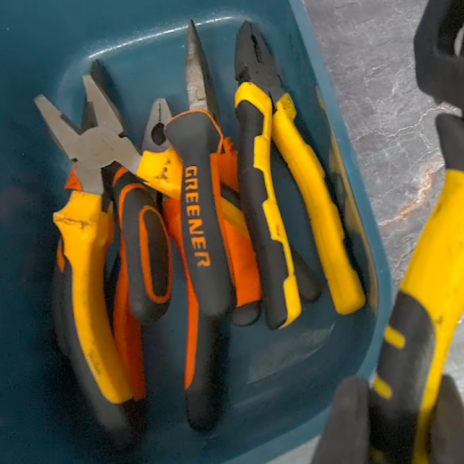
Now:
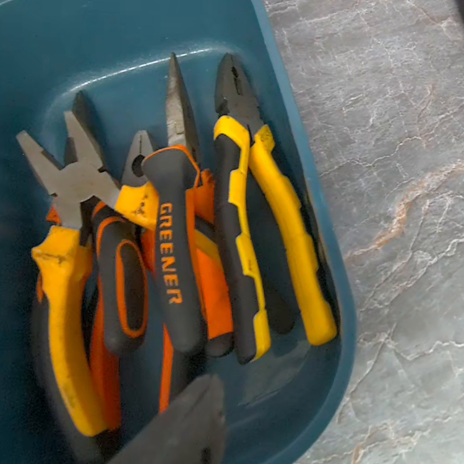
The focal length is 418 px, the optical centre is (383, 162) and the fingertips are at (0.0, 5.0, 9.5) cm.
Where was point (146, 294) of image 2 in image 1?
[170, 262]
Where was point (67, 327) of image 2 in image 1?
[91, 293]
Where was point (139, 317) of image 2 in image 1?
[164, 283]
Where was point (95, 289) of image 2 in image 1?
[117, 257]
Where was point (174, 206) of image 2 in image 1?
[199, 170]
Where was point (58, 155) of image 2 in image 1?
[76, 120]
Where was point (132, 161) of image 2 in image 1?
[152, 129]
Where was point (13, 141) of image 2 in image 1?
[30, 106]
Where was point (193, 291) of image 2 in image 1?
[222, 254]
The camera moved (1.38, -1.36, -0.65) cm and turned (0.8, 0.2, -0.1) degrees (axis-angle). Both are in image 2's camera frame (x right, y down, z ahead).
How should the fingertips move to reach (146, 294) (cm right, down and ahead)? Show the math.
Match in image 1: (170, 262)
Lens distortion: small, but non-square pixels can throw off triangulation
Depth ≈ 20.4 cm
Right of the camera ≈ -11.6 cm
Down from the camera ≈ 6.1 cm
Offset = (right, down, depth) - fingertips = (-11.6, 6.1, 20.4) - (0.0, 5.0, 9.5) = (-11.6, 1.1, 10.9) cm
Between the fingers? no
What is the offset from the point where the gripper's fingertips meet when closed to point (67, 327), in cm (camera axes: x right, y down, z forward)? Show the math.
Match in image 1: (91, 293)
Lens distortion: small, but non-square pixels can throw off triangulation
Depth ≈ 19.0 cm
Right of the camera ≈ -14.4 cm
Down from the camera ≈ 7.0 cm
Offset = (right, down, depth) - fingertips = (-14.4, 7.0, 19.0) - (0.0, 5.0, 9.5) = (-14.4, 2.0, 9.5) cm
Between the fingers? no
